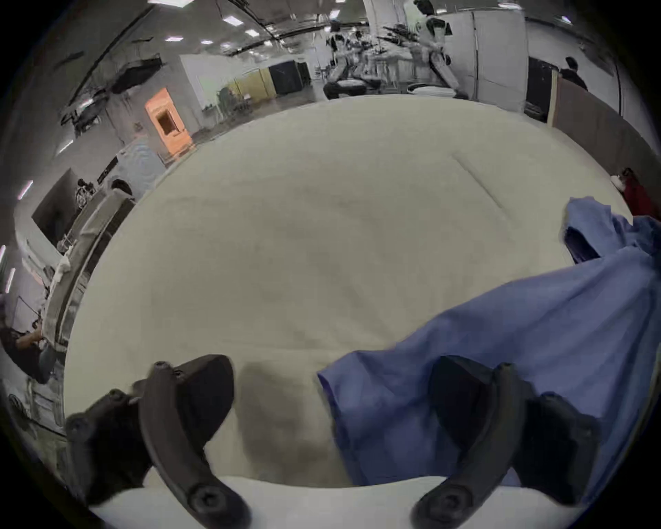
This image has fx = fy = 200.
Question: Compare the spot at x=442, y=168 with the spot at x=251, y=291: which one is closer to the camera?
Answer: spot at x=251, y=291

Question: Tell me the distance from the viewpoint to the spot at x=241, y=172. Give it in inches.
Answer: 10.3

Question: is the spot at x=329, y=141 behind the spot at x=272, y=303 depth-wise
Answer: yes

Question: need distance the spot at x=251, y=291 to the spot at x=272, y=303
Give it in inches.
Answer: 0.8

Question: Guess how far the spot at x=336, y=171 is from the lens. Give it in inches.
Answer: 7.9

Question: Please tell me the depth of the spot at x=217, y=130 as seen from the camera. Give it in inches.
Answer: 154.1

